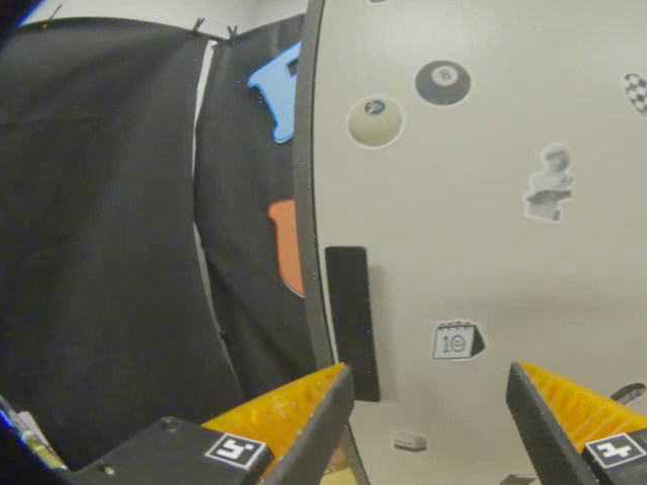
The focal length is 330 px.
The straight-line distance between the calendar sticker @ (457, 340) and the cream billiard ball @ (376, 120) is twenty-one centimetres.
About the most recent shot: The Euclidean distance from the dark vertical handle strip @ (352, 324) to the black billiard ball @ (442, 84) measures twenty-three centimetres.
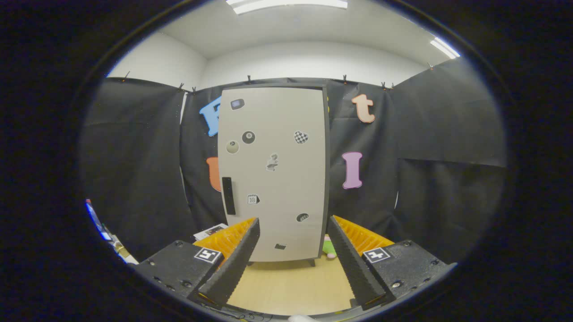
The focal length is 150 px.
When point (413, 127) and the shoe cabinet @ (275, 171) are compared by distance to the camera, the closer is the shoe cabinet @ (275, 171).
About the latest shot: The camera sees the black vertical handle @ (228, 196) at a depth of forty-seven centimetres.
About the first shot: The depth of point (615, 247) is eighteen centimetres.
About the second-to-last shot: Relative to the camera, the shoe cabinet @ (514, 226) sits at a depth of twenty-one centimetres.
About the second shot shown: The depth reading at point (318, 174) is fifty centimetres.
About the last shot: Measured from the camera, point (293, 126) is forty-seven centimetres away.
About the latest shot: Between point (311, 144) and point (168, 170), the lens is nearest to point (311, 144).
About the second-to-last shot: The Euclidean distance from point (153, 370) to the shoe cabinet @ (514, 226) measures one hundred twelve centimetres.
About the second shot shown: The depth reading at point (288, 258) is fifty-five centimetres.
